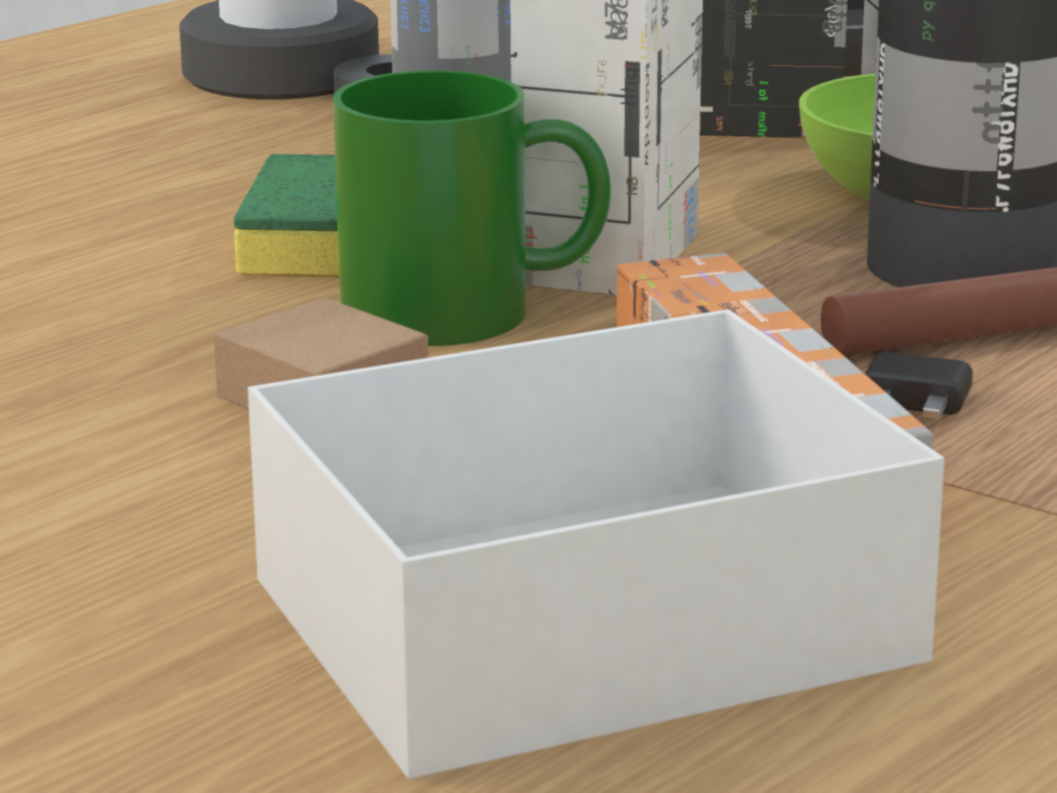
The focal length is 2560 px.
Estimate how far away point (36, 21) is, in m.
3.655
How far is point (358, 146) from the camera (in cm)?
104.6
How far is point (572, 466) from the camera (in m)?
0.900
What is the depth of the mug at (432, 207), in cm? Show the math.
Physical size ~ 11.6 cm
Opposite edges: (337, 211), (609, 202)
Size in the image = sqrt((609 - 337)**2 + (211 - 202)**2) = 272 px
Depth = focal length * physical size / size in the image = 2560 * 11.6 / 272 = 109.2 cm
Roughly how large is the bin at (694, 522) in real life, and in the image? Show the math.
Physical size ~ 22.6 cm
Opposite edges: (268, 592), (942, 483)
Size in the image = sqrt((942 - 268)**2 + (592 - 483)**2) = 683 px
